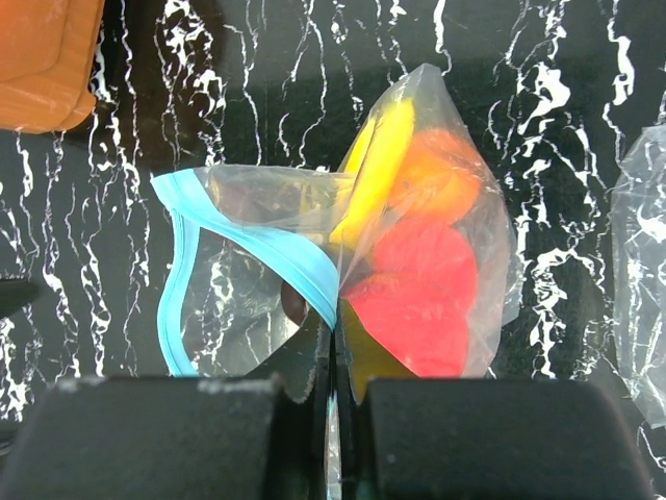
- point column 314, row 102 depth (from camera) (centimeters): 38.1
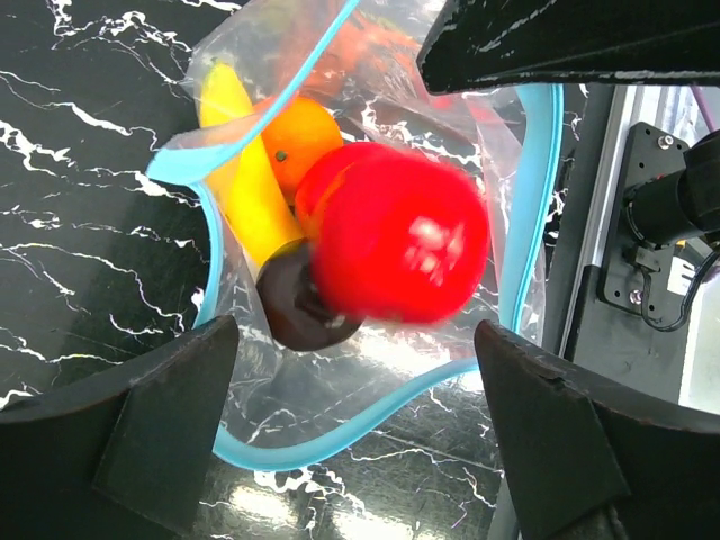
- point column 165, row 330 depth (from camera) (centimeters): 33.5
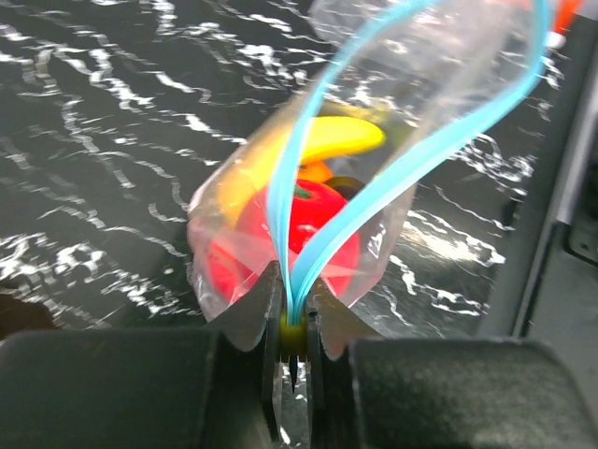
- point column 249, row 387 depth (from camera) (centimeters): 6.0
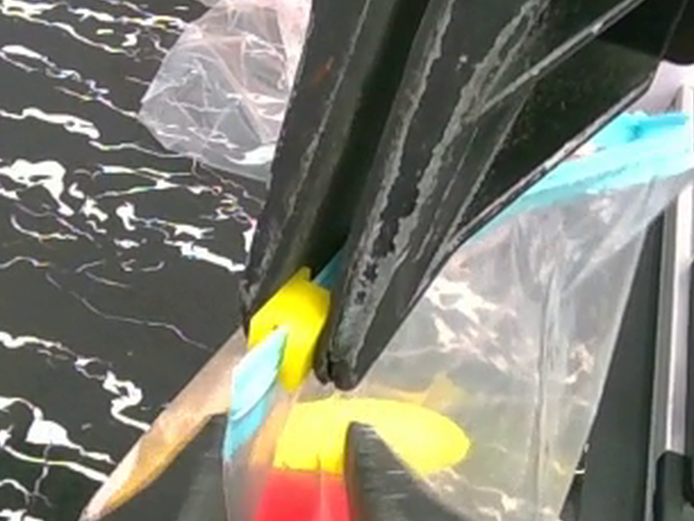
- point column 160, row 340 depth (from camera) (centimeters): 45.9
